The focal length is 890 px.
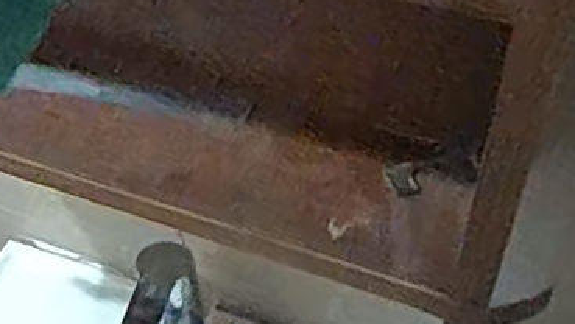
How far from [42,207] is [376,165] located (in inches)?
22.41

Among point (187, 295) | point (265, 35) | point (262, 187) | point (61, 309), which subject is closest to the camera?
point (262, 187)

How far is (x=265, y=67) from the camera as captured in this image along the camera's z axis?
0.632m

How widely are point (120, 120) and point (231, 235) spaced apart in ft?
0.412

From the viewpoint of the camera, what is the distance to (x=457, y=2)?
390 mm

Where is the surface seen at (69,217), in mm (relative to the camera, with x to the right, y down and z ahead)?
(-259, 66, 1049)

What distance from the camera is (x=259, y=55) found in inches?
25.00

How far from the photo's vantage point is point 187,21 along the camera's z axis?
2.101ft

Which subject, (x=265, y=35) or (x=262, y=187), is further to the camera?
(x=265, y=35)

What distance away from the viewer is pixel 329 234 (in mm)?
540

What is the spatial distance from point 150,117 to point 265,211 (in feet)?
0.384

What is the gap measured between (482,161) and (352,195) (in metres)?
0.083

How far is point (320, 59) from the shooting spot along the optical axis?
626 millimetres

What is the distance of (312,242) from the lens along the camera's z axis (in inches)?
21.21

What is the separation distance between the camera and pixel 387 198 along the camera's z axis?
0.565 metres

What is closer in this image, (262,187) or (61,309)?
(262,187)

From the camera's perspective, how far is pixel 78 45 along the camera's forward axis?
64.0 cm

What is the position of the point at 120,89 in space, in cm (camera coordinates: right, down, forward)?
(-11.9, -5.2, 63.4)

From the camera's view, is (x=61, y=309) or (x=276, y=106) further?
(x=61, y=309)

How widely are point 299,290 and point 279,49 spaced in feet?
0.922

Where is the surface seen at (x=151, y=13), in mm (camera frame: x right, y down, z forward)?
(-97, -107, 640)

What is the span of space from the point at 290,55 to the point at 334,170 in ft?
0.312

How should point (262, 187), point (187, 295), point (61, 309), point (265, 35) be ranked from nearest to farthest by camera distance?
point (262, 187) → point (265, 35) → point (187, 295) → point (61, 309)
